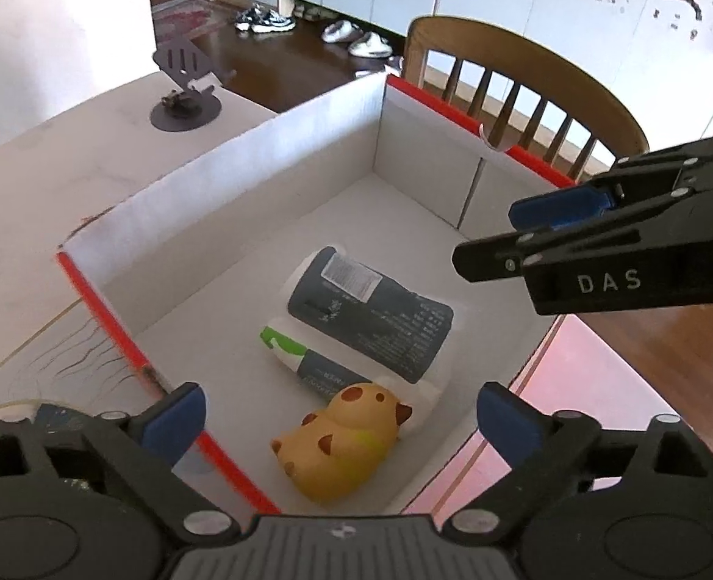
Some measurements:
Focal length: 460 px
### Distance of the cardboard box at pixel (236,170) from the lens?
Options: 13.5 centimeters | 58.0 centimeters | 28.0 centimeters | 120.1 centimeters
28.0 centimeters

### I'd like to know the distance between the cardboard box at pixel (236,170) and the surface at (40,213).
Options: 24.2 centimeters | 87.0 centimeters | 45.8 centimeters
24.2 centimeters

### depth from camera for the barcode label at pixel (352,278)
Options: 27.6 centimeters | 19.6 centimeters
27.6 centimeters

